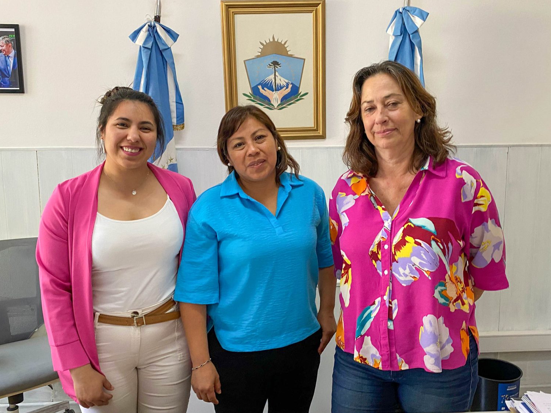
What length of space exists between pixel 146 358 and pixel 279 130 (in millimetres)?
1520

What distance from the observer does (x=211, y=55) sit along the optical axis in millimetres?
2491

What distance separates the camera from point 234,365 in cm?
138

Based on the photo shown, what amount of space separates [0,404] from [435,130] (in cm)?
277

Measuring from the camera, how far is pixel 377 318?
3.90 ft

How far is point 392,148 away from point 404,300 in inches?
16.1

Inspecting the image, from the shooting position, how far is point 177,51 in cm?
248

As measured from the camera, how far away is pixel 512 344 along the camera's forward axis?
2647mm

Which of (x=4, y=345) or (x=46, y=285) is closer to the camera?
(x=46, y=285)

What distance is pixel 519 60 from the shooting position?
8.12 feet

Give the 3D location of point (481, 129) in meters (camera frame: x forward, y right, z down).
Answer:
(2.53, 1.18, -0.44)

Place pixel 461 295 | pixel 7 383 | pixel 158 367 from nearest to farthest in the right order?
pixel 461 295 → pixel 158 367 → pixel 7 383

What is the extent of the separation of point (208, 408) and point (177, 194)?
1485 millimetres

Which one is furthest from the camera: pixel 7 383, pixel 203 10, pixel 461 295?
pixel 203 10

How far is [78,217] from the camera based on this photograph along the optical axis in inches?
53.2

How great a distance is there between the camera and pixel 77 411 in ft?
8.55

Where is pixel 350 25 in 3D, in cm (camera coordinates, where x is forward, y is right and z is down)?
(246, 42, -100)

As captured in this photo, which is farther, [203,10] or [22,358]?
[203,10]

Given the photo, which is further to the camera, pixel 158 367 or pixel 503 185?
pixel 503 185

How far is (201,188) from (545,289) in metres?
2.13

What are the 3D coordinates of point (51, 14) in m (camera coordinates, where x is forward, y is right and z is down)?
(2.43, -1.21, -1.04)

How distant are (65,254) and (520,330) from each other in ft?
8.37

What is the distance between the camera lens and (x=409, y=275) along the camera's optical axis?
114cm
